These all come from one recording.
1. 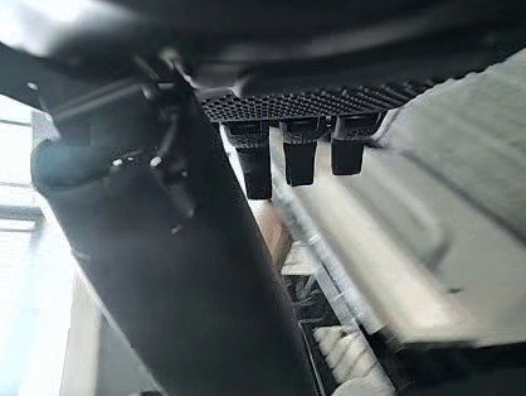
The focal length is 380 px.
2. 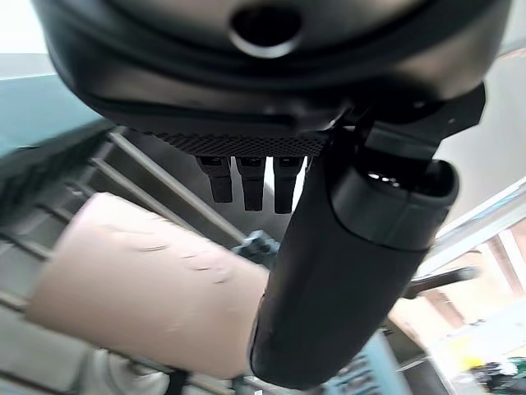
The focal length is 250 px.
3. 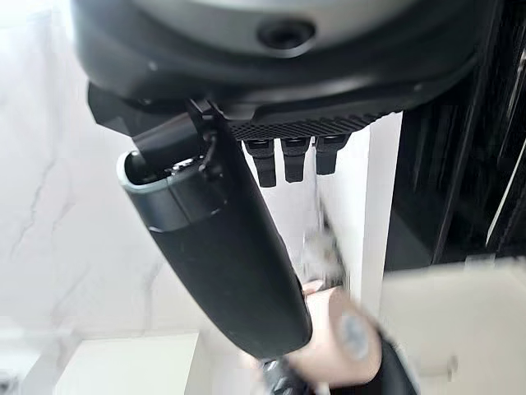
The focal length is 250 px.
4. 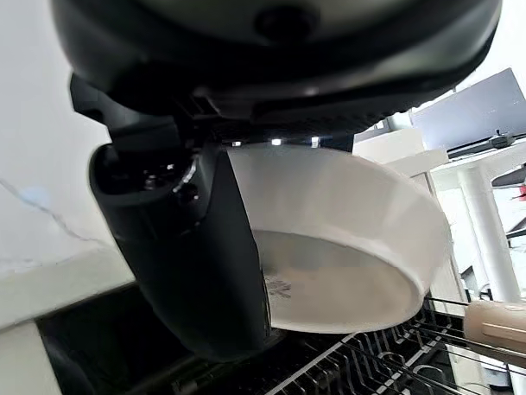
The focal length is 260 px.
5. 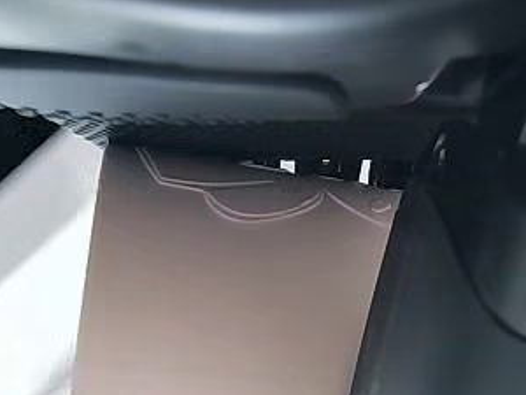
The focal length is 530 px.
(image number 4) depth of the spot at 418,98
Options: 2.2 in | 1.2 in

2.2 in

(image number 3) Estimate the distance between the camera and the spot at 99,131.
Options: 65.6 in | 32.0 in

32.0 in

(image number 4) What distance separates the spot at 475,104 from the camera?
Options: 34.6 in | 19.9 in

34.6 in

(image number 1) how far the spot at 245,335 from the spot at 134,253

0.9 in.

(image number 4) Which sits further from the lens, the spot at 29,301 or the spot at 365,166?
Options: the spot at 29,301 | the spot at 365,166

the spot at 29,301

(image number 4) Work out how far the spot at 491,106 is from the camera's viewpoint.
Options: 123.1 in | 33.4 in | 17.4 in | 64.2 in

33.4 in

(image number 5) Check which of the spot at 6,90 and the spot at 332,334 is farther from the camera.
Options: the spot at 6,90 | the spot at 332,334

the spot at 332,334

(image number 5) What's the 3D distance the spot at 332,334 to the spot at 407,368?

1.3 in.

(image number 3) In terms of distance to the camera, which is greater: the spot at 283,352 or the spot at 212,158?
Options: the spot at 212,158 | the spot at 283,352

the spot at 283,352

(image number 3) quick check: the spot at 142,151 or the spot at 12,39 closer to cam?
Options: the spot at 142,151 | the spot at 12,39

the spot at 142,151

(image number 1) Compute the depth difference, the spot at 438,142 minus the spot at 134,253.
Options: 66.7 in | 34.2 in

34.2 in

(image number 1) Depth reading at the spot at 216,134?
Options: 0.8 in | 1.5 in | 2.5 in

2.5 in

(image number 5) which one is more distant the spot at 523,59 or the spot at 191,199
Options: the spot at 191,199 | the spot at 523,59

the spot at 191,199

